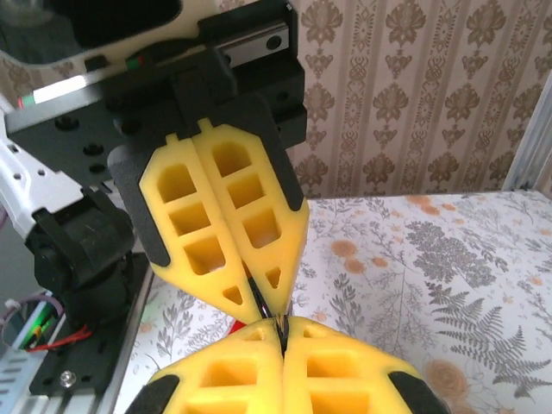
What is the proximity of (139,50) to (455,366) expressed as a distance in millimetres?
392

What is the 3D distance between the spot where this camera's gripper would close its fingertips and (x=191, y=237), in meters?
0.04

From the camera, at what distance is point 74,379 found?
31.9cm

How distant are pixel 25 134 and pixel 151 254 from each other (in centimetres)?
5.4

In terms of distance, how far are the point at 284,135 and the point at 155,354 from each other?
0.30 m

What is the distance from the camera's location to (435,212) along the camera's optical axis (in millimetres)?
594

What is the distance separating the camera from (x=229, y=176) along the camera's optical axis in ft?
0.34

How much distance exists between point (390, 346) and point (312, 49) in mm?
468

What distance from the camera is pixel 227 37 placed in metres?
0.12

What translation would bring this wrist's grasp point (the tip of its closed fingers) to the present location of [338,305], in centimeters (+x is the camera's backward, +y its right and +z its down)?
(-31.9, 7.2, 8.6)

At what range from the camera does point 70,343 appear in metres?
0.35

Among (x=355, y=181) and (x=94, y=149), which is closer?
(x=94, y=149)

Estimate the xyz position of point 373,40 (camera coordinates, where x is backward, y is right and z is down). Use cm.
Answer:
(-56.6, 16.0, -28.1)

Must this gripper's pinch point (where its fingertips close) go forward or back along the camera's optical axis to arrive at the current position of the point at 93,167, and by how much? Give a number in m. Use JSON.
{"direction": "forward", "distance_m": 0.038}

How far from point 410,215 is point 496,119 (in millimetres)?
289

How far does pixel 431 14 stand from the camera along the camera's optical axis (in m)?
0.55

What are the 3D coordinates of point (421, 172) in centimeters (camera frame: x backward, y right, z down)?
(-71.3, 30.4, -7.2)

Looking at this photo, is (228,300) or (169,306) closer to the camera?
(228,300)

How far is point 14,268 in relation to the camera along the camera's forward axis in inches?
18.12

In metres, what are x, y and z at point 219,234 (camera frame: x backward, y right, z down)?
(-0.101, -0.018, 0.008)

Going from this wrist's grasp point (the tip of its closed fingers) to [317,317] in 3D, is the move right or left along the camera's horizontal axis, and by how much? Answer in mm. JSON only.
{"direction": "right", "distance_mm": 45}

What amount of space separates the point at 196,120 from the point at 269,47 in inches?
1.80

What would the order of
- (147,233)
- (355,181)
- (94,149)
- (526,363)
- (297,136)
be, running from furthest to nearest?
(355,181) → (526,363) → (297,136) → (94,149) → (147,233)

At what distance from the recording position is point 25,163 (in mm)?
302

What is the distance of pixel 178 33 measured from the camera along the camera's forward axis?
11.7cm

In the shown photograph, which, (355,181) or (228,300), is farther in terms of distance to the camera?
(355,181)

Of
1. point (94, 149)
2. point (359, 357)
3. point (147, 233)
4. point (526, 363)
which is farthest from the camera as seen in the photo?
point (526, 363)
